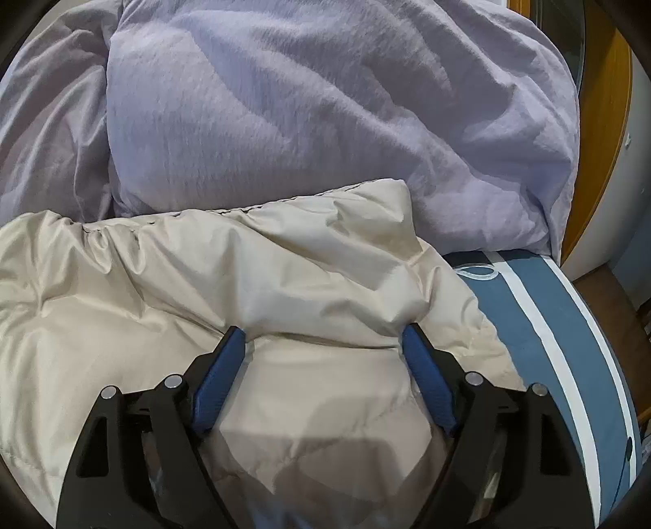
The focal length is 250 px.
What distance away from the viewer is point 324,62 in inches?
4.20

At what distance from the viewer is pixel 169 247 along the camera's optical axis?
0.345 feet

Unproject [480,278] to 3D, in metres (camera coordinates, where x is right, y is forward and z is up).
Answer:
(0.151, 0.210, -0.013)

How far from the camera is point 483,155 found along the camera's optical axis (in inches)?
6.89

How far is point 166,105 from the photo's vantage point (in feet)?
0.348

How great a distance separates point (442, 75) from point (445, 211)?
0.107 metres

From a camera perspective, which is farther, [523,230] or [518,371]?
[523,230]

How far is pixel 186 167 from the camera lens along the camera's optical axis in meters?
0.130

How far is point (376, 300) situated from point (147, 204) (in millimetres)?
176

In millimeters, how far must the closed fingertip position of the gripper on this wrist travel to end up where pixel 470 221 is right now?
153

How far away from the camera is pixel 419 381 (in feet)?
0.292

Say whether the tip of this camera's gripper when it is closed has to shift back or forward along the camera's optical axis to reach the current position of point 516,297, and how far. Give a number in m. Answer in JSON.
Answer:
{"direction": "forward", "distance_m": 0.067}

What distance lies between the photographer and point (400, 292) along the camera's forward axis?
0.112 meters

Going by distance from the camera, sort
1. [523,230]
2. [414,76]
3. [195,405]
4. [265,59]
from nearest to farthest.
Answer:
[195,405] < [265,59] < [414,76] < [523,230]

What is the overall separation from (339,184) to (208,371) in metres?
0.123

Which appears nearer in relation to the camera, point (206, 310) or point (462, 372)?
point (462, 372)

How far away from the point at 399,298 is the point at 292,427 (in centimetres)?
7.3

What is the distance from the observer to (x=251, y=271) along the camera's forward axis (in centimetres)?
10.8

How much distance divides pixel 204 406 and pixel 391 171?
15.7 cm

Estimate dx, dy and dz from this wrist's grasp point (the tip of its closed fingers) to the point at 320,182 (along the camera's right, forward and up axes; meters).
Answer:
(-0.004, 0.016, 0.085)

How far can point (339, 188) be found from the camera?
0.149 metres

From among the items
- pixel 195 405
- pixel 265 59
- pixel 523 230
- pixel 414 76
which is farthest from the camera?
pixel 523 230

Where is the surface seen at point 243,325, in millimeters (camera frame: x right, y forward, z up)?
(-39, 113, -29)

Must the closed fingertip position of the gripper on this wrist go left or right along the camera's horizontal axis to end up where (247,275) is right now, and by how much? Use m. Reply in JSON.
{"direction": "left", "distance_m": 0.036}

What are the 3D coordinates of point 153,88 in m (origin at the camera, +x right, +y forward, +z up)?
(-0.108, 0.100, 0.111)

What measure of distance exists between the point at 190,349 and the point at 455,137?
9.12 inches

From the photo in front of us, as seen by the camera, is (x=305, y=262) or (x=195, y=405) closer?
(x=195, y=405)
